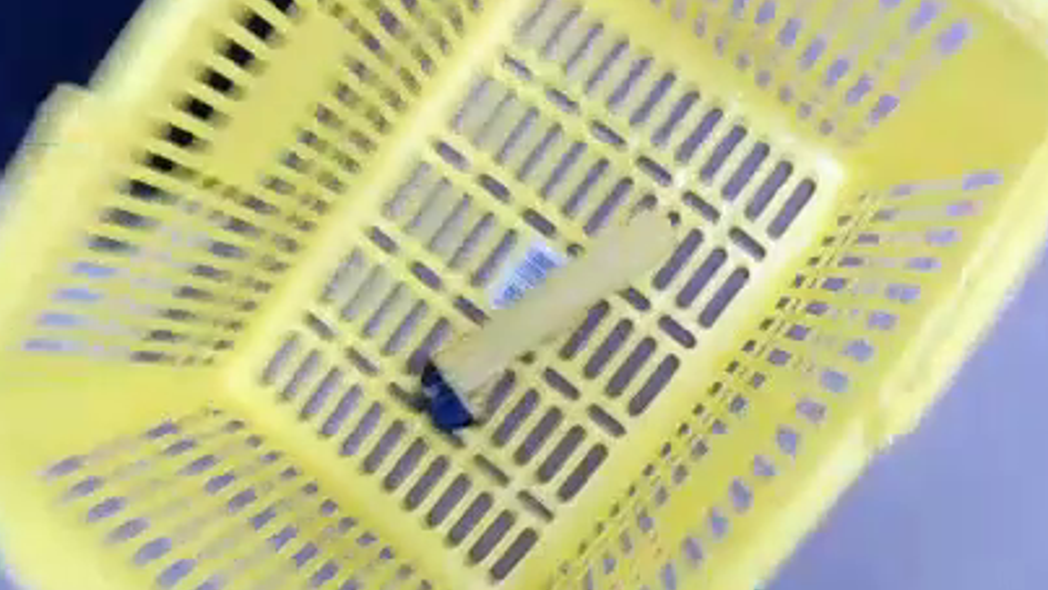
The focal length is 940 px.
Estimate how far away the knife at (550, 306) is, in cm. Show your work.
True span ≈ 14.2 cm
Endpoints: (429, 409), (661, 213)
Span in pixels = √((661 - 429)² + (409 - 213)²) = 304 px
Depth = focal length · true span / span in pixels = 940 · 14.2 / 304 = 43.9 cm
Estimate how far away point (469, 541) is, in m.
0.454
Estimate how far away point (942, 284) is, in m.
0.241
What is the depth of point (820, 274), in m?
0.366
